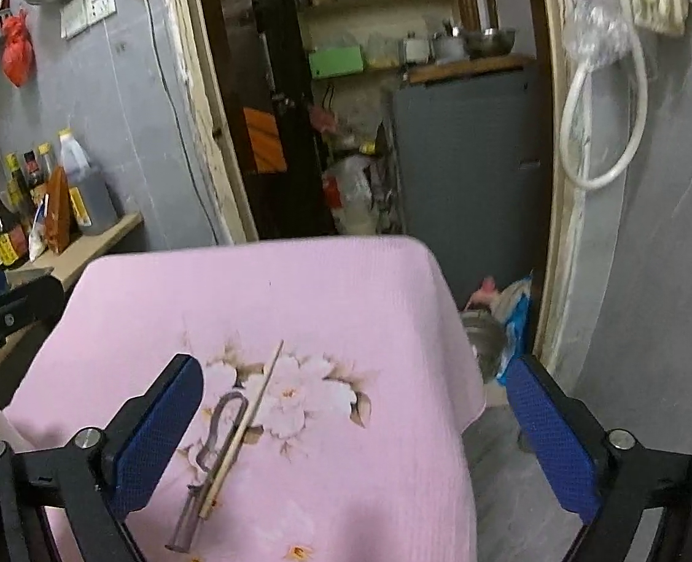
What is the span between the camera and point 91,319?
1.358ft

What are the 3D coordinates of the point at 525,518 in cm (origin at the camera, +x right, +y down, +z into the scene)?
(44.1, 60.4, 72.6)

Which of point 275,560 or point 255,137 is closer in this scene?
point 275,560

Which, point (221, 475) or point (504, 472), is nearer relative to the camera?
point (221, 475)

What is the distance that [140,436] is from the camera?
2.91 inches

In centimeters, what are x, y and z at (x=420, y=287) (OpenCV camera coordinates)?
(7.7, 0.7, 38.5)

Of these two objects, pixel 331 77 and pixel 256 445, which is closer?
pixel 256 445

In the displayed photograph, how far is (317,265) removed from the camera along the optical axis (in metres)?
0.437

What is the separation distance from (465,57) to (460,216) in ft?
1.647

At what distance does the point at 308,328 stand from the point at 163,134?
58.0 centimetres

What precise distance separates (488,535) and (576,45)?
102.0cm

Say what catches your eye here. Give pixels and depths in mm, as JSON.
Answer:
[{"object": "wooden chopstick", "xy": [236, 442], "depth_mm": 262}, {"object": "pink tablecloth", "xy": [337, 305], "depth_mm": 383}, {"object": "metal peeler", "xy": [208, 459], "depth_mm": 250}]

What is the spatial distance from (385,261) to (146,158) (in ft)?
1.993

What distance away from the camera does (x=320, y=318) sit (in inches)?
14.68

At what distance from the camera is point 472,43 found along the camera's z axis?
957 millimetres

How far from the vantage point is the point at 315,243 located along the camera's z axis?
1.531 feet

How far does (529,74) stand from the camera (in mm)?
853

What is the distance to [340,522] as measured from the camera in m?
0.198
